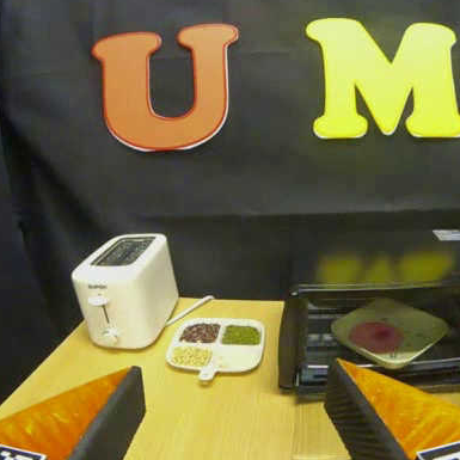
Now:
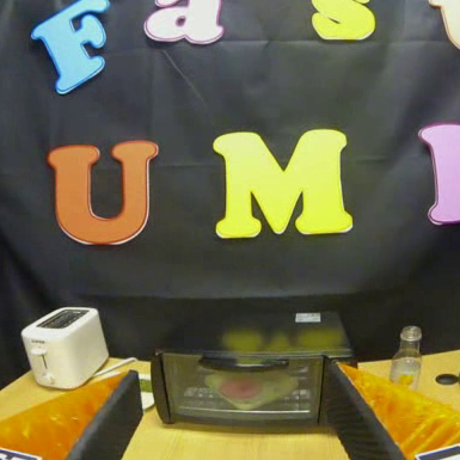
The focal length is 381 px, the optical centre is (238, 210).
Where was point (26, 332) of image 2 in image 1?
[79, 274]
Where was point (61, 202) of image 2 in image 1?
[111, 101]
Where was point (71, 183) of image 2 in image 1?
[124, 77]
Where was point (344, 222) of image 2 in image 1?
[458, 126]
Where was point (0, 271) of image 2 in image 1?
[33, 198]
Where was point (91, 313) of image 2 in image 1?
[159, 241]
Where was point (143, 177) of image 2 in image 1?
[221, 65]
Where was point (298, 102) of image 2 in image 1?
out of view
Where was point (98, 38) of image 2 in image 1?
out of view
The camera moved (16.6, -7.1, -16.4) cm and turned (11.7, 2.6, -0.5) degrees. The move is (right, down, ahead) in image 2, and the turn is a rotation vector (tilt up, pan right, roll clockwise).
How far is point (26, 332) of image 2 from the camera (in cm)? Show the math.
Same point in image 1: (79, 274)
Lens distortion: too large to triangulate
Depth ≈ 63.3 cm
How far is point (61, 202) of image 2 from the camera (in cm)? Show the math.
Same point in image 1: (111, 101)
Lens distortion: too large to triangulate
Depth ≈ 89.2 cm
